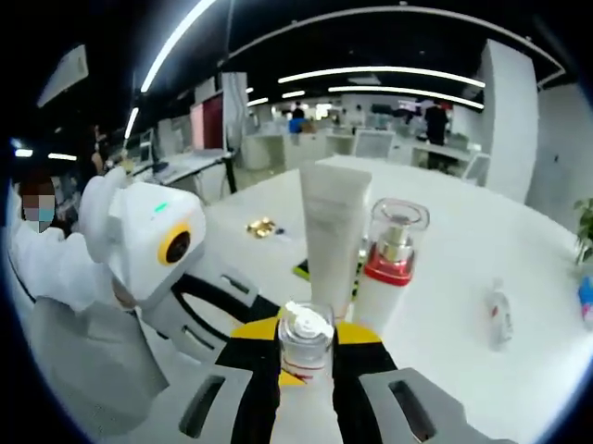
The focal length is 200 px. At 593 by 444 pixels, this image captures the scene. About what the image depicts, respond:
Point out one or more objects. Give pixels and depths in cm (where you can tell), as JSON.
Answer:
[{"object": "clear cap", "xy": [306, 340]}, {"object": "white Revitalift tube", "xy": [334, 231], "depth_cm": 14.8}, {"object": "red band", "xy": [386, 277]}, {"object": "white table", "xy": [463, 240], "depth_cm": 34.7}]

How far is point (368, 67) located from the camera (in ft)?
10.039

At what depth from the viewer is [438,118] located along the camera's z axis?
8.351ft

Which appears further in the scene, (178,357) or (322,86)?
(322,86)

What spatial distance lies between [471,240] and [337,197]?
425mm

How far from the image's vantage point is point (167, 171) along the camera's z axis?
1.903 ft

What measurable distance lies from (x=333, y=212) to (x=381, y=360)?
0.104m

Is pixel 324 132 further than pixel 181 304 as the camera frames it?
Yes

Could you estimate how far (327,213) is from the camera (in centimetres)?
14.5

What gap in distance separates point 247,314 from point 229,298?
0.065ft

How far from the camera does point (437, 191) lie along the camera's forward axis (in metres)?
0.608

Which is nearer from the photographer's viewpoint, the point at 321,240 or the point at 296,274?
the point at 321,240

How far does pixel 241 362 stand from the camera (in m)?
0.061

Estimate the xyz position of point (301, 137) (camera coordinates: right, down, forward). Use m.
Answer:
(-0.098, -1.385, 2.670)

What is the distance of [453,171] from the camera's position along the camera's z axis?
246.3 cm

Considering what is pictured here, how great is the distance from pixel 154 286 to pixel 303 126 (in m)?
3.113

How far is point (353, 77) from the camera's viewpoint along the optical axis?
3.339m

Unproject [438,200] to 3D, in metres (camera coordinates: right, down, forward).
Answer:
(0.429, -0.101, 0.538)
